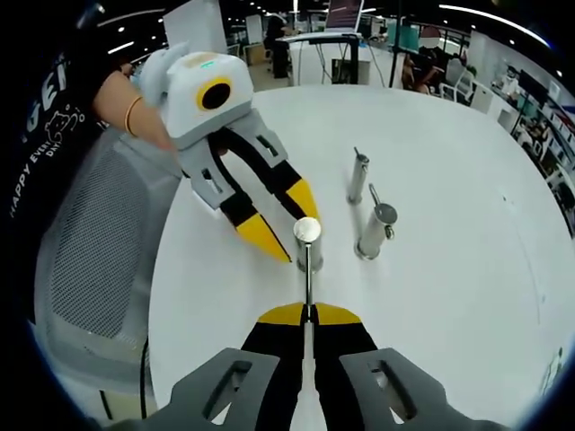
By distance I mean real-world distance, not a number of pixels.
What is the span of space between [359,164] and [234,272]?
0.164m

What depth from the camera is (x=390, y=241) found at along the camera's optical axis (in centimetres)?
18.9

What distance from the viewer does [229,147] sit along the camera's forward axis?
162mm

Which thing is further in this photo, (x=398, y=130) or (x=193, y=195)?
(x=398, y=130)

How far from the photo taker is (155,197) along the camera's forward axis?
0.867 feet

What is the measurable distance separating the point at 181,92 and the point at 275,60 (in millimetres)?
3899

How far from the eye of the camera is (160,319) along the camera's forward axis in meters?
0.152

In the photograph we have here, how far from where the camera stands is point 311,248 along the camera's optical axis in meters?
0.130

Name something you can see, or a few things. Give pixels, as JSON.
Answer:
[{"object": "dark shirt", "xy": [36, 171]}]

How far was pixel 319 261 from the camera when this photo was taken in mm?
178

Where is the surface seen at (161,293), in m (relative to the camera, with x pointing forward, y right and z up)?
(0.170, -0.164, -0.088)

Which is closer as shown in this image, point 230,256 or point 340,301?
point 340,301

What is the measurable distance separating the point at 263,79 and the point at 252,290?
13.149 ft

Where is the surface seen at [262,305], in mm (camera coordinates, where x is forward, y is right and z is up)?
(163, -34, -81)

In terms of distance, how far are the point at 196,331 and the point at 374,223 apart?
0.196m

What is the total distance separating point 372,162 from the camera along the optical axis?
0.848 feet

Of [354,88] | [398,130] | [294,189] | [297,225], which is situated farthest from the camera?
[354,88]

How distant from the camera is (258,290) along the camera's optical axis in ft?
0.563
